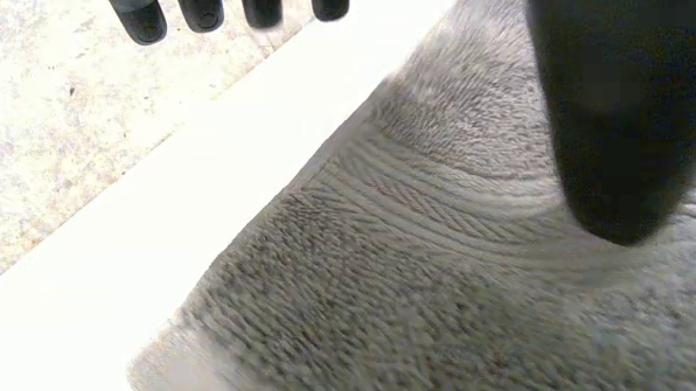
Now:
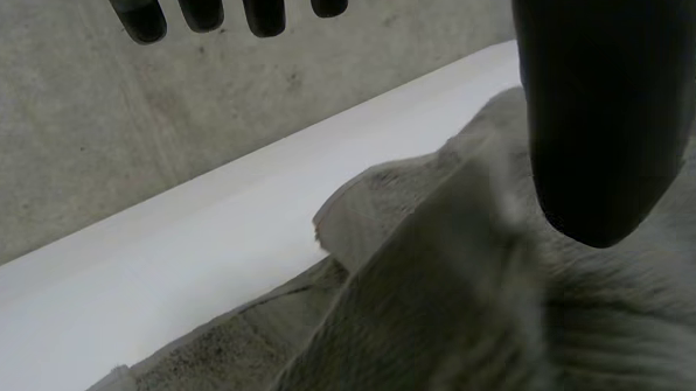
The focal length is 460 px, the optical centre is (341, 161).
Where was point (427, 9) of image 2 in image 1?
out of view
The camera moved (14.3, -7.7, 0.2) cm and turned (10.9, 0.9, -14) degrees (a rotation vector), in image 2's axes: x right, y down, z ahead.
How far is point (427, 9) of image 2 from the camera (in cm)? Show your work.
Same point in image 1: out of view, so can't triangulate
Estimated depth ≈ 79.4 cm
